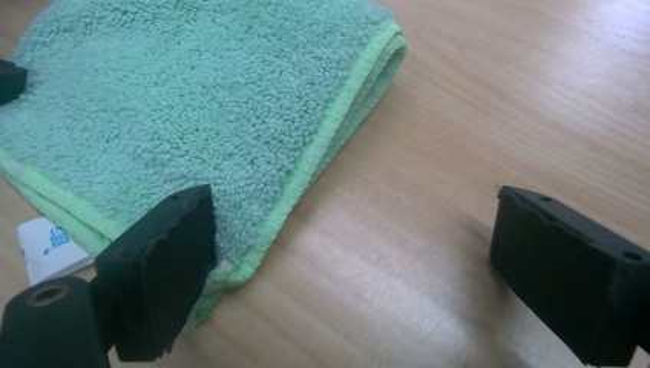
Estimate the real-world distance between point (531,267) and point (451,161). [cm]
Around 4.8 cm.

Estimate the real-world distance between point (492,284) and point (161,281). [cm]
Around 8.6 cm.

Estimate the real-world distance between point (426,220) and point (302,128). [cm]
Around 4.8 cm.

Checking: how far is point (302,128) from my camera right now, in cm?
It's about 9.6 cm away.

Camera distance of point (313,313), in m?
Depth: 0.093 m.

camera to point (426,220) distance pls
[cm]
Estimated at 10.5 cm.

